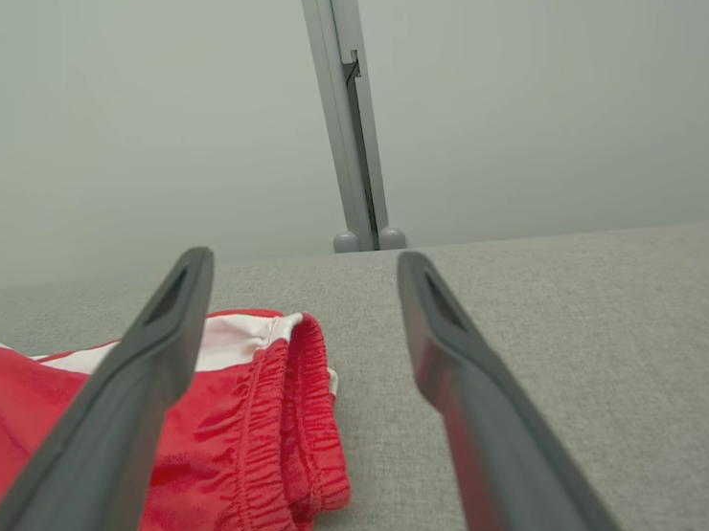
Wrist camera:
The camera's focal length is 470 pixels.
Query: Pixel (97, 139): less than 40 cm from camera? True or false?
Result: False.
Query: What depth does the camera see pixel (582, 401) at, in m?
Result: About 0.242 m.
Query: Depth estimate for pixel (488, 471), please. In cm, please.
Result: About 6.6 cm.
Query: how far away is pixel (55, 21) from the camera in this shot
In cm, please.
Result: About 58.5 cm.
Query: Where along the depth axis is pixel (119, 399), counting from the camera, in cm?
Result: About 6.7 cm.
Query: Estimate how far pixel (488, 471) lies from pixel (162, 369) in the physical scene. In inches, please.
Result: About 2.1 in.
